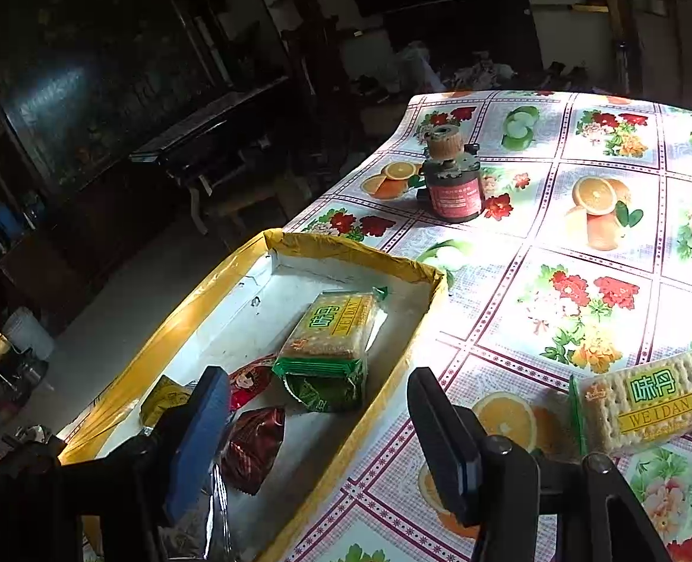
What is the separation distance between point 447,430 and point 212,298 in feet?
0.880

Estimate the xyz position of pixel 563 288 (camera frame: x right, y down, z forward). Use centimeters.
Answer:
(16.6, 0.6, 24.4)

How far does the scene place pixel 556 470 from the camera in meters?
0.070

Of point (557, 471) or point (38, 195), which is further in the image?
point (38, 195)

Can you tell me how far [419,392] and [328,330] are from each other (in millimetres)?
128

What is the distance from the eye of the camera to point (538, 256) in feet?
0.907

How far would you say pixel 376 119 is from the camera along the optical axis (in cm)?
221.9

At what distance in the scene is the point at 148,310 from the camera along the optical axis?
187.4 centimetres

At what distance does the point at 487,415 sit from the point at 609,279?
0.147 m

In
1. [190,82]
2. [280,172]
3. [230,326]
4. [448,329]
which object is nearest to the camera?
[448,329]

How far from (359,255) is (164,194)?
2.859 meters

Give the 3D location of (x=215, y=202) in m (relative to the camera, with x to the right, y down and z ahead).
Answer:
(-0.534, -0.328, 1.422)

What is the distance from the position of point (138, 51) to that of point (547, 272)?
3291 mm

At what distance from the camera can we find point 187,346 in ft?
0.976

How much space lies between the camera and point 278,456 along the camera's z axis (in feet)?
0.718

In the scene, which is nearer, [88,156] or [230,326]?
[230,326]

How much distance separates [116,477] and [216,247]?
2.189 metres

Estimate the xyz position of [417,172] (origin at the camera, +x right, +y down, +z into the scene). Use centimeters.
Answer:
(9.0, -13.5, 43.8)

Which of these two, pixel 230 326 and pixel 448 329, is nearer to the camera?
pixel 448 329

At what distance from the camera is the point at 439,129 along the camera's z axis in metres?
0.304

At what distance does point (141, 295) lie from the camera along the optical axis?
2023mm

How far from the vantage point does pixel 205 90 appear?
9.089 feet

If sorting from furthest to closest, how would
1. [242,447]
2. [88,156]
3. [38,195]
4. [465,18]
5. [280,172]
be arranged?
[88,156] → [38,195] → [465,18] → [280,172] → [242,447]
